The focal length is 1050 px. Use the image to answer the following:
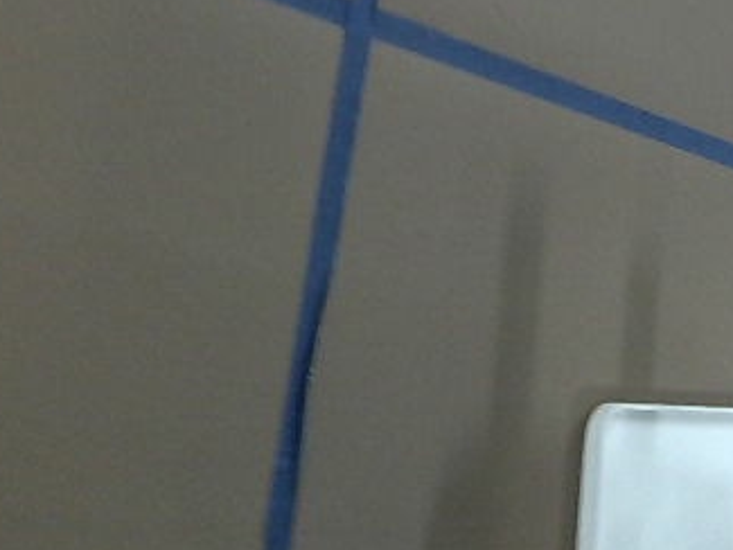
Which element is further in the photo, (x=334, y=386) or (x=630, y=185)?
(x=630, y=185)

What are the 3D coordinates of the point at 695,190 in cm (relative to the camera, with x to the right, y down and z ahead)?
(13.2, -3.4, 41.1)

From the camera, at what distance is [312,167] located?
32.4 cm

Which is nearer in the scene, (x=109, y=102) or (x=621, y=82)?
(x=109, y=102)

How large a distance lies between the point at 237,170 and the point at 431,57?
0.079 m

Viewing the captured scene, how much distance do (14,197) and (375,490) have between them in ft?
0.466

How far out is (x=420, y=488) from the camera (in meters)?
0.349

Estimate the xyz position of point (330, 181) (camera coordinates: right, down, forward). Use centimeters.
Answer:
(-1.1, -2.9, 32.8)

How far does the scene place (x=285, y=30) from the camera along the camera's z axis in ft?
1.040

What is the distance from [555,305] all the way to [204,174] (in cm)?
14.0

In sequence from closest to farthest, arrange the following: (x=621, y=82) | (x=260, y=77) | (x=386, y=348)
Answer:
1. (x=260, y=77)
2. (x=386, y=348)
3. (x=621, y=82)

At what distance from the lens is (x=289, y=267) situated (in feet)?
1.056

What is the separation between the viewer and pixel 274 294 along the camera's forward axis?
1.049 feet

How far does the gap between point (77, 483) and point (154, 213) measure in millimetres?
75

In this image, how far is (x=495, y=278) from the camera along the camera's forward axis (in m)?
0.361

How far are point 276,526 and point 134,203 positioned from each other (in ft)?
0.345

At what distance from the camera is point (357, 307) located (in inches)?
13.17

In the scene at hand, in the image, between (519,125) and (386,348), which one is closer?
(386,348)

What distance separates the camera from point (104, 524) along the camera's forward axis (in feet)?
0.975

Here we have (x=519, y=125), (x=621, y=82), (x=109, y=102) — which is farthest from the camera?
(x=621, y=82)

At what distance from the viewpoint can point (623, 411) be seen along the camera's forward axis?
39.2cm

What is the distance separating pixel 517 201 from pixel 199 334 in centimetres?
12.3

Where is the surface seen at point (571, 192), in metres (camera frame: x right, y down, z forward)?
(0.075, -0.030, 0.378)
